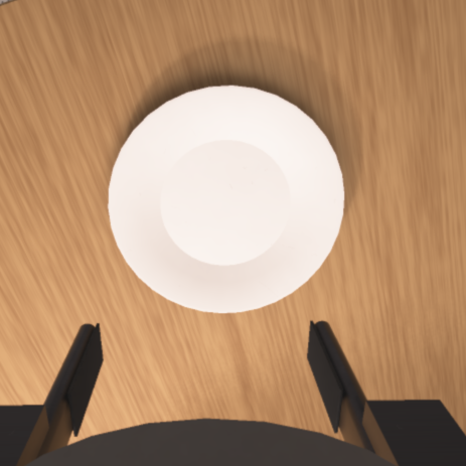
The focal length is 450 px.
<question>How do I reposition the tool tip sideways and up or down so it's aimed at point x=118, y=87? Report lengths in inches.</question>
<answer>Left 3.0 inches, up 2.5 inches.</answer>
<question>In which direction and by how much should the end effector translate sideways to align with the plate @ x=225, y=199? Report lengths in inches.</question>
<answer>Right 0.9 inches.</answer>
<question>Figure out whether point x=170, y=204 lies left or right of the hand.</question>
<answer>Left.</answer>
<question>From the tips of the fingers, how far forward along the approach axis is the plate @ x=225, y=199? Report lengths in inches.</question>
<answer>12.5 inches.</answer>
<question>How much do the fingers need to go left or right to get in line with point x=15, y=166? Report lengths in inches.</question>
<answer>Left 7.1 inches.</answer>
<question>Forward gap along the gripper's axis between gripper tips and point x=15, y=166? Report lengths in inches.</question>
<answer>12.6 inches.</answer>
